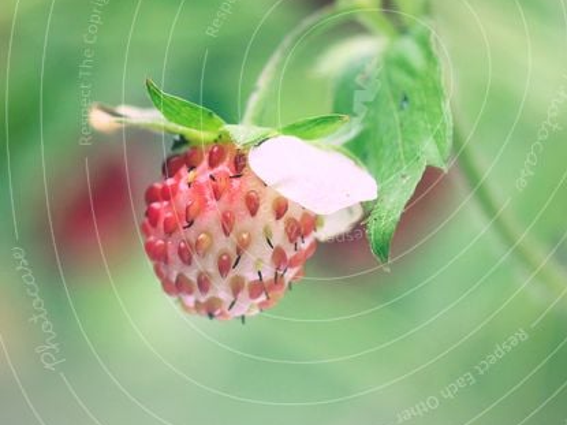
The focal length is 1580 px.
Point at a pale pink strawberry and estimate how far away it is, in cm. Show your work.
Location: (224, 234)
Edges: (166, 163), (280, 297)
Size in the image = √((280 − 166)² + (297 − 163)²) = 176 px
Physical size ≈ 1.0 cm
Distance = focal length × physical size / size in the image = 1580 × 1.0 / 176 = 9.0 cm
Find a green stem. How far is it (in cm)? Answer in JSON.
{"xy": [282, 56], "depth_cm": 9.9}
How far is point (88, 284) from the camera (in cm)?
10.1
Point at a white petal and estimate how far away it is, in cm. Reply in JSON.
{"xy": [312, 174], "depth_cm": 9.2}
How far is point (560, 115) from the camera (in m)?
0.101
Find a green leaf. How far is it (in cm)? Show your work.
Location: (398, 125)
Edges: (384, 261), (403, 34)
Size in the image = √((403 − 384)² + (261 − 34)²) = 228 px
Physical size ≈ 1.4 cm
Distance = focal length × physical size / size in the image = 1580 × 1.4 / 228 = 9.7 cm
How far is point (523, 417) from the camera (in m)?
0.102
